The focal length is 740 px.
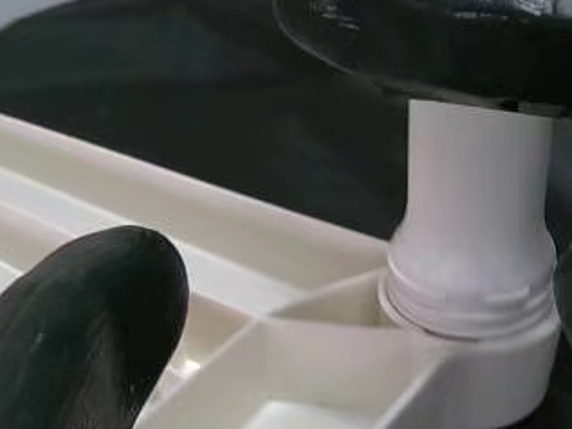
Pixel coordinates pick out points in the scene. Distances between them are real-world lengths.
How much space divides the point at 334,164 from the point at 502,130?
0.17m

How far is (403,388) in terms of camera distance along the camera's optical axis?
209mm

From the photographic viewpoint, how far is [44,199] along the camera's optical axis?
341 millimetres

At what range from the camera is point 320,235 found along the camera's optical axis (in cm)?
25.0

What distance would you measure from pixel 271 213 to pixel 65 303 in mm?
188

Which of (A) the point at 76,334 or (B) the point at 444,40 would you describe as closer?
(A) the point at 76,334

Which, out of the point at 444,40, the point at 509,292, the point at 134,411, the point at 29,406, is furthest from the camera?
the point at 509,292

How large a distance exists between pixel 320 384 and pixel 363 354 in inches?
0.77

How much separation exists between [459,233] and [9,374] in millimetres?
147

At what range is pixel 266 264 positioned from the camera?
274mm

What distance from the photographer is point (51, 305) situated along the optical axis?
0.240ft

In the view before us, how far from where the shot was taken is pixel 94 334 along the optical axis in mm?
74

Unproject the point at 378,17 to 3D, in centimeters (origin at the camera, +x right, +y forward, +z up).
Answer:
(1.7, 13.9, 3.7)

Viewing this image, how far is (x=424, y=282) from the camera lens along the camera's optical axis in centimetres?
20.0

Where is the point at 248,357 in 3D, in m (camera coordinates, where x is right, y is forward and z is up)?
(-0.011, 0.217, -0.042)

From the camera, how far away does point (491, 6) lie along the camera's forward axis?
0.13 m

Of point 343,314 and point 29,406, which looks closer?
point 29,406

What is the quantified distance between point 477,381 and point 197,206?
132mm

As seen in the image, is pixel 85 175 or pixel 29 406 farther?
pixel 85 175

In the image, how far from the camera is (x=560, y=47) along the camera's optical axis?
0.13 meters

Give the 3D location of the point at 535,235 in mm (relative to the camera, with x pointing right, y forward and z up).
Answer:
(67, 196, -6)

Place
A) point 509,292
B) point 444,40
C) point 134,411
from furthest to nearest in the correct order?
point 509,292 → point 444,40 → point 134,411
